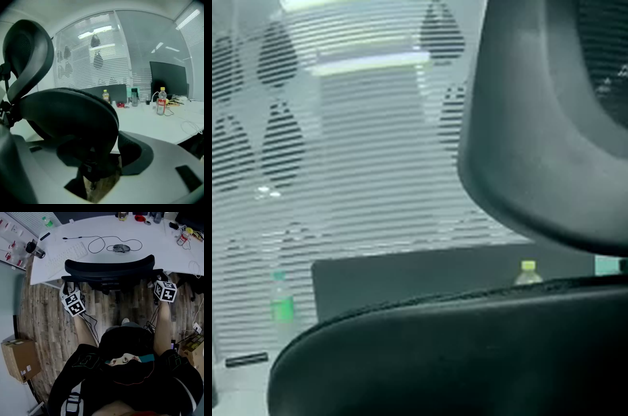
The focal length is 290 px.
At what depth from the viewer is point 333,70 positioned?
0.921 meters

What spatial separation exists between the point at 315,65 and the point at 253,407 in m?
0.989

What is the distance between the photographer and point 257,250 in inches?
31.51

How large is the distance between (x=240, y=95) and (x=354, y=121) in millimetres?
407

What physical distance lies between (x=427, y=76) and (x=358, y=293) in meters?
0.695

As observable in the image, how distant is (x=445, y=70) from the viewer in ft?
3.105

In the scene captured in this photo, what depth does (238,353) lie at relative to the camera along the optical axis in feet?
2.367

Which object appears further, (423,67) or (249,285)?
(423,67)

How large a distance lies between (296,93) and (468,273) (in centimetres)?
76.2

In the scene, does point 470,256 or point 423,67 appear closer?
point 470,256

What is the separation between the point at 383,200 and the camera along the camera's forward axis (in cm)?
86.5

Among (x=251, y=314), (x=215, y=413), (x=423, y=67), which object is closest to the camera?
(x=215, y=413)

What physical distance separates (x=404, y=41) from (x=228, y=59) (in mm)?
601

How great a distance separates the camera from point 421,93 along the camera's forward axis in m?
0.928

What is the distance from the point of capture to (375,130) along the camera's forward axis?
89.8 cm

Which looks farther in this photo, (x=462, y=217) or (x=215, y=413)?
(x=462, y=217)

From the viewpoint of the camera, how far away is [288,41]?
3.041 feet

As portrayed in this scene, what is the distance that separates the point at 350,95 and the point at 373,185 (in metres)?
0.297

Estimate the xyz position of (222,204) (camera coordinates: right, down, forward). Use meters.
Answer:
(-0.615, -0.043, 0.814)

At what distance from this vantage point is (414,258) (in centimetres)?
75.2

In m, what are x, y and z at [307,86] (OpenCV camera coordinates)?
(-0.341, -0.406, 0.908)

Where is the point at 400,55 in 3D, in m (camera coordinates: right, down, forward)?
(-0.050, -0.494, 0.945)

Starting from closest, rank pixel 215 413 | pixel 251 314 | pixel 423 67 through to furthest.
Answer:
pixel 215 413 < pixel 251 314 < pixel 423 67
